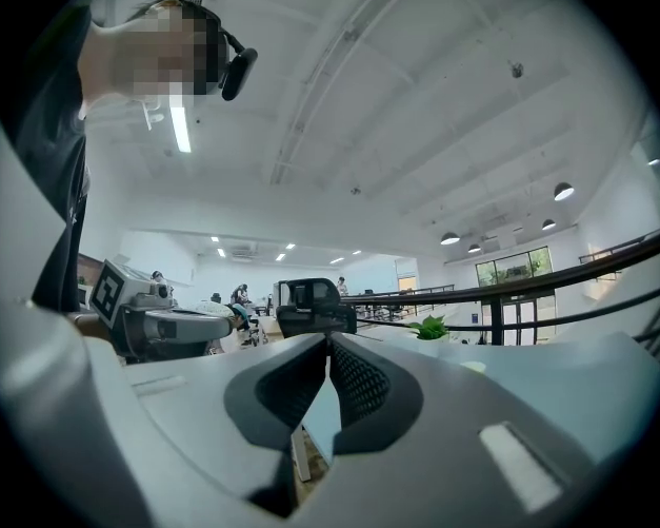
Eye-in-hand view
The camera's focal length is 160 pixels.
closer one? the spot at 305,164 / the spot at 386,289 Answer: the spot at 305,164
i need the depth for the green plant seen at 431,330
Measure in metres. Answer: 0.58 m
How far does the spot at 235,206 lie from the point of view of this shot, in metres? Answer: 2.79 m
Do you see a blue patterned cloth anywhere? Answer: no
